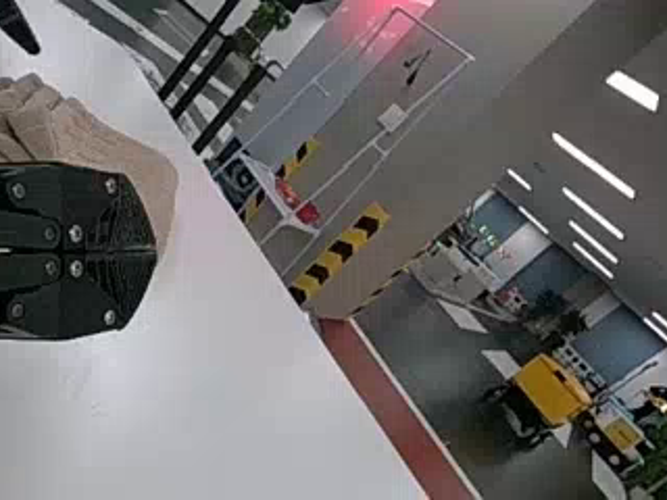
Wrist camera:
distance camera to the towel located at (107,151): 46 cm
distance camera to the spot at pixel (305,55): 280 cm
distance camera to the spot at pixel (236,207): 285 cm
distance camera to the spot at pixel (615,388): 1101 cm
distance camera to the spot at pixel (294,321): 58 cm
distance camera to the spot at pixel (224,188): 293 cm
